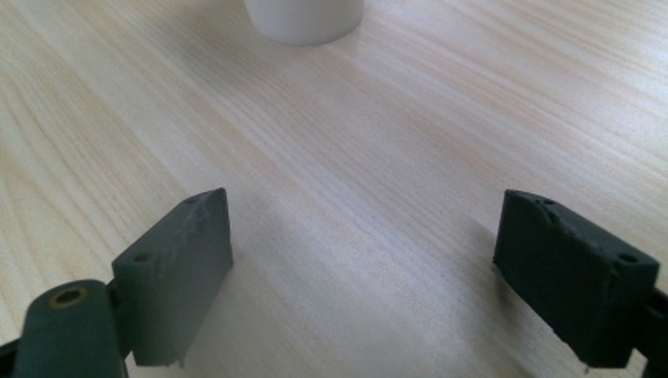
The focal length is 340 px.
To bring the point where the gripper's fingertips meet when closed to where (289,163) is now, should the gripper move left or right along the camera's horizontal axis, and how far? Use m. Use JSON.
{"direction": "left", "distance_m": 0.024}

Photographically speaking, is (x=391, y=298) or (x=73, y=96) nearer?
(x=391, y=298)

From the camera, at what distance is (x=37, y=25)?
6.18 inches

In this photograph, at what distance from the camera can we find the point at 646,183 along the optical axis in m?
0.12

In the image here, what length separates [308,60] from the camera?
0.14 metres

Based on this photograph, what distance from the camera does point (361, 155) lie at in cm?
12.2

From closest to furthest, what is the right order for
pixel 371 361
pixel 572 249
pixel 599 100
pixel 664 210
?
pixel 572 249 < pixel 371 361 < pixel 664 210 < pixel 599 100

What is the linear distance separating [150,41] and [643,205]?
0.660 ft

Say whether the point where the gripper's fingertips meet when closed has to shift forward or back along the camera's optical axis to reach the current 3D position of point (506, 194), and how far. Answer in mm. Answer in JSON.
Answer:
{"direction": "back", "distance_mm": 25}

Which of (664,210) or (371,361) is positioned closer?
(371,361)

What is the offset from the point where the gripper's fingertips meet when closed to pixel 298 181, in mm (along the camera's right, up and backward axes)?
(-21, 9, -5)

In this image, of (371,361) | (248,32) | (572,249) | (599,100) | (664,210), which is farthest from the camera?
(248,32)

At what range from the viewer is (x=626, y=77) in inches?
5.51

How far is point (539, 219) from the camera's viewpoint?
7.5 centimetres

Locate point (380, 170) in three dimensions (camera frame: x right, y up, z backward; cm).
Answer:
(1.6, 0.6, -11.9)

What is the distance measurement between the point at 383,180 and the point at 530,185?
5.0 centimetres

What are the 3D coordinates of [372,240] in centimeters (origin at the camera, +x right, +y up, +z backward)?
(1.2, -1.6, -10.7)

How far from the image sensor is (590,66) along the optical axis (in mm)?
143

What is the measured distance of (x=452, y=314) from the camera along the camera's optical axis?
9.6 centimetres

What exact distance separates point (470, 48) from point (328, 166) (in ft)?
0.28

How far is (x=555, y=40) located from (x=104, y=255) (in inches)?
7.70

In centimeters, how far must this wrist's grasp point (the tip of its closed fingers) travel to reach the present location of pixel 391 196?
1.1

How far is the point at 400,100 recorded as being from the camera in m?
0.13

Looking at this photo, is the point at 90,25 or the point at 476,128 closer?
the point at 476,128

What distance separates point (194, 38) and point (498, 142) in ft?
0.44

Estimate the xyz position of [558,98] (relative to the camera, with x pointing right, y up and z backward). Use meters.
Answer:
(0.089, 0.036, -0.134)

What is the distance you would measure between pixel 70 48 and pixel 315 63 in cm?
10.9
